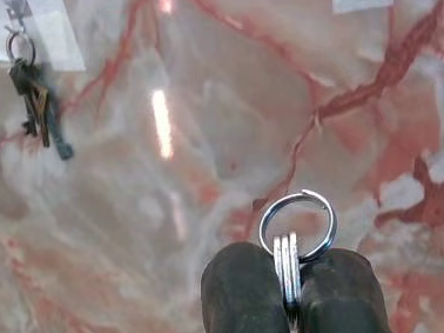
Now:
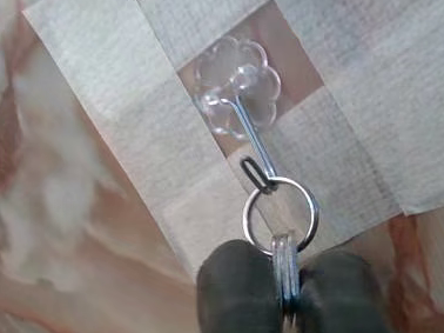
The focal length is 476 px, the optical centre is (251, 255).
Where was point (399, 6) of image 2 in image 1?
out of view
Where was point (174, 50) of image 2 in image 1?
out of view
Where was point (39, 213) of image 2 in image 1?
out of view
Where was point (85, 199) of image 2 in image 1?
out of view
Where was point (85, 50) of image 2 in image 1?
out of view
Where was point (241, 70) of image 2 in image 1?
out of view
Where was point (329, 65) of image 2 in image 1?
out of view
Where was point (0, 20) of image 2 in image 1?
out of view
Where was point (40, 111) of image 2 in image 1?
out of view
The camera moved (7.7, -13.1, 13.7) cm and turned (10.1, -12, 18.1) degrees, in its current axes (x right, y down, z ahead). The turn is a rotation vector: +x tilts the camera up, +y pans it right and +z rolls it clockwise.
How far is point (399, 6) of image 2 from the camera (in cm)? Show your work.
In image 1: out of view, so can't triangulate
Depth by eye ≈ 9.1 cm
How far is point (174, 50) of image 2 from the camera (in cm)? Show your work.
In image 1: out of view, so can't triangulate
Depth by eye ≈ 11.6 cm
